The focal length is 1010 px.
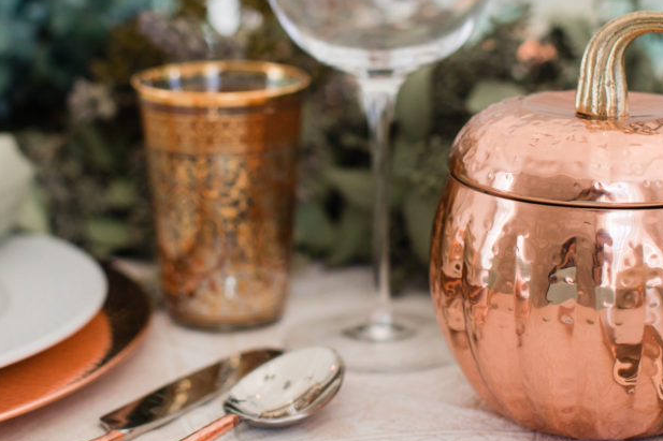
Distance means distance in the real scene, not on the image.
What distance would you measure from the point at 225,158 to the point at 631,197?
0.24m

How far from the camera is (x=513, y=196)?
401 mm

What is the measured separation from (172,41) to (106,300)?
0.18 meters

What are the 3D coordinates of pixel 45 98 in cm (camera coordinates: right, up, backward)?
(-22, 9, -76)

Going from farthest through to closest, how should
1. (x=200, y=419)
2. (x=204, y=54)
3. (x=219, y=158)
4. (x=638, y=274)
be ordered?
(x=204, y=54)
(x=219, y=158)
(x=200, y=419)
(x=638, y=274)

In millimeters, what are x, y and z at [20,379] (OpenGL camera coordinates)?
(-142, -72, -460)

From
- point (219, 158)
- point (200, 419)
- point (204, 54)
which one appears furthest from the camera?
point (204, 54)

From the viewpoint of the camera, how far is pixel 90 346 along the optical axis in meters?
0.50

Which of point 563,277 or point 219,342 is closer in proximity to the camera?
point 563,277

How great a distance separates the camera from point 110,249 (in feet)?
2.26

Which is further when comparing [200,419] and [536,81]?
[536,81]

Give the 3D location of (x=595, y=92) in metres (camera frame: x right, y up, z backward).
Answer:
(0.11, 0.05, -0.41)

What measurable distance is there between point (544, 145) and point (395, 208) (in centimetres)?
25

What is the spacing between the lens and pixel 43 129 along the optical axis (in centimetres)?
77

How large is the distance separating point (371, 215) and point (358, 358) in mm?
152

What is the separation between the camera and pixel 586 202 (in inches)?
15.2

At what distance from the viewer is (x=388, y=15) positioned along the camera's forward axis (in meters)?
0.53

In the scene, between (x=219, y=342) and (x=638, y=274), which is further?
(x=219, y=342)

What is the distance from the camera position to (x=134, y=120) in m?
0.69

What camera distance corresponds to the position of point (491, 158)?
410 millimetres

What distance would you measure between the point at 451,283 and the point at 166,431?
0.14 meters

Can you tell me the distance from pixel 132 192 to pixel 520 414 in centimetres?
34

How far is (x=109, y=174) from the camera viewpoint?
703 millimetres
